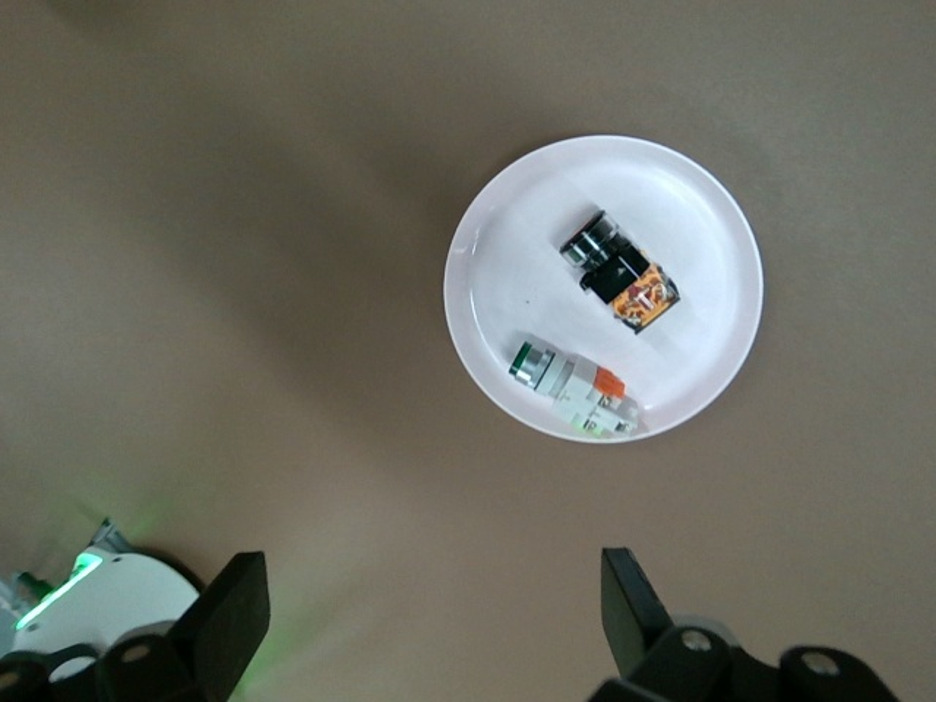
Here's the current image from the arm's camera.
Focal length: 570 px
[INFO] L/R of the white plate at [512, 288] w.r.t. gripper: Right.
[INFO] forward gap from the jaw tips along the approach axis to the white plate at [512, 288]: 20.8 cm.
